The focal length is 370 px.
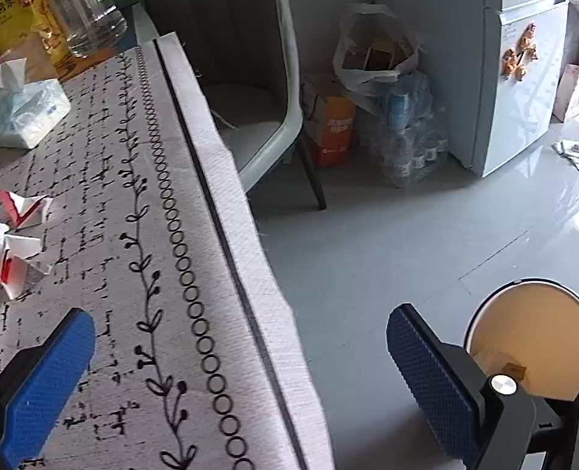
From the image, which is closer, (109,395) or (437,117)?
(109,395)

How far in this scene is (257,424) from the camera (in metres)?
0.164

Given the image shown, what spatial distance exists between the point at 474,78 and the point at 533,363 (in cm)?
75.5

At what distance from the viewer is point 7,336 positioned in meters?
0.215

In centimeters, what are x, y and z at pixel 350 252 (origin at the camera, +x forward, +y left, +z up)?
(107.5, -17.8, -5.1)

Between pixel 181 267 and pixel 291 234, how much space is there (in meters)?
0.927

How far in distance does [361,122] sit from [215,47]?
0.542m

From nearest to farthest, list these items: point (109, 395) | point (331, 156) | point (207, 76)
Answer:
point (109, 395) < point (207, 76) < point (331, 156)

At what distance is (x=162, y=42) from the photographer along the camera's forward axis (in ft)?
1.631

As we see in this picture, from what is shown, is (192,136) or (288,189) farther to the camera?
(288,189)

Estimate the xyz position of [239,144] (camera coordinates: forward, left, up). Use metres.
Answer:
(0.772, 0.105, 0.191)

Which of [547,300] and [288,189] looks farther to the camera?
[288,189]

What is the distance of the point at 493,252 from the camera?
973mm

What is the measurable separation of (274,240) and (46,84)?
0.842 meters

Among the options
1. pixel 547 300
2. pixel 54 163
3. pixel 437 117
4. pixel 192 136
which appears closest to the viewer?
pixel 192 136

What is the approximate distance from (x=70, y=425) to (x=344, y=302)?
2.827 ft

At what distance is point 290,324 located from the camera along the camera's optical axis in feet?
0.723

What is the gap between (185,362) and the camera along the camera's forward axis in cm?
18.9

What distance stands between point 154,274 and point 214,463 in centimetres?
12.6

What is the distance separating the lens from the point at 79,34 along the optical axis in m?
0.531

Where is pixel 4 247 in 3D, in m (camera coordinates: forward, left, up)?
(0.224, 0.215, -0.015)

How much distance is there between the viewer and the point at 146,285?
0.225 m

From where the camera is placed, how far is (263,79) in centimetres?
83.2
